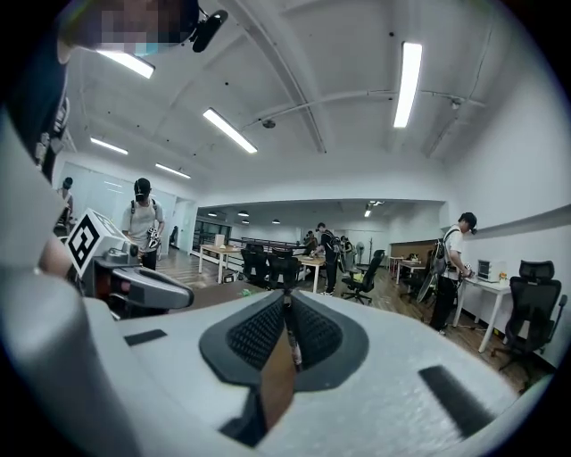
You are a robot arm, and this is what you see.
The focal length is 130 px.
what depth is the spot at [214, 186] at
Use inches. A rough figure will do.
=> roughly 198 in
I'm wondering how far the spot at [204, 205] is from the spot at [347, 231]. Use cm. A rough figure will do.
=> roughly 596 cm
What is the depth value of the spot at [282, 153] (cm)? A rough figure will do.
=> roughly 362 cm
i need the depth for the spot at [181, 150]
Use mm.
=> roughly 3660 mm
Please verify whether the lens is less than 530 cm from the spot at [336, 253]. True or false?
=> true
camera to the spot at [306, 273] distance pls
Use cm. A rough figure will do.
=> roughly 414 cm
